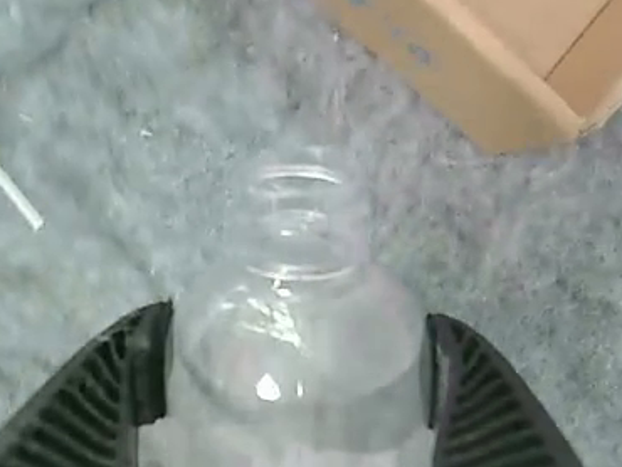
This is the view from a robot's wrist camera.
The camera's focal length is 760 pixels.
- the spot at pixel (125, 133) distance from lens (centimeters): 23
- the spot at pixel (478, 230) distance from lens (centimeters): 24
- the spot at pixel (51, 52) distance from lens (centimeters): 22
- the spot at pixel (204, 32) distance from lens (centimeters): 23
- the spot at pixel (575, 252) distance from lens (centimeters): 25
- the spot at pixel (600, 242) distance from lens (centimeters): 25
- camera depth of the spot at pixel (214, 400) (centimeters): 13
